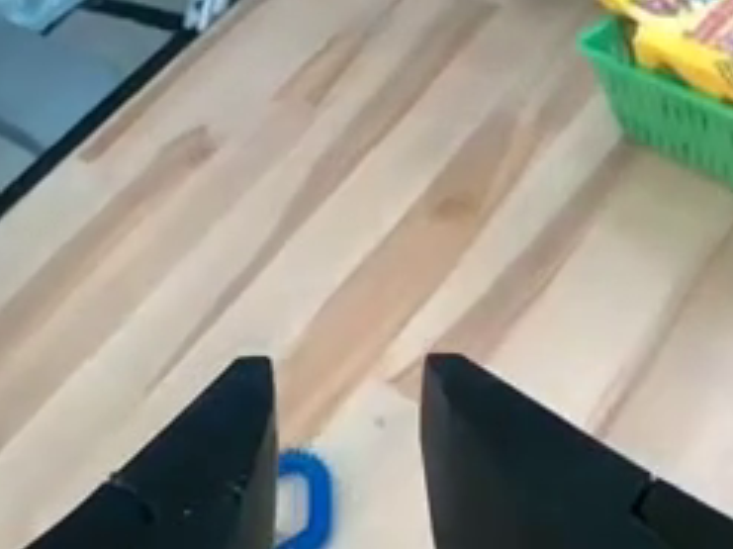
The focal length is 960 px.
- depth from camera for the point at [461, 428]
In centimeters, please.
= 9.2
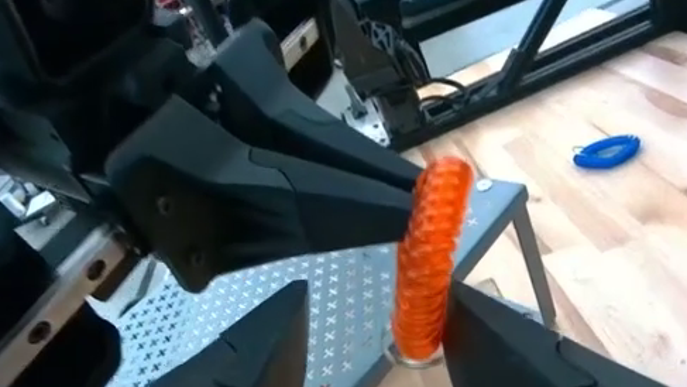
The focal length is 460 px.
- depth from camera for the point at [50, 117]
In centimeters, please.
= 12.2
